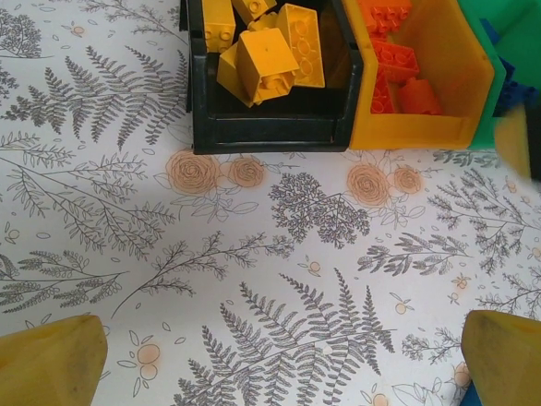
Query: Camera-wise, the green bin near <518, 27> or the yellow-orange bin near <421, 128>, which is closer?
Result: the yellow-orange bin
Query: What's the spatial distance between the green bin near <518, 27> and the yellow-orange bin near <421, 128> in inches? Round it.
Result: approximately 8 inches
Query: depth of the spot at pixel <157, 344>
[inches] Round it.
Result: approximately 9 inches
Query: What's the camera depth reading for the spot at pixel <193, 342> in inches? Round it.
Result: approximately 9 inches
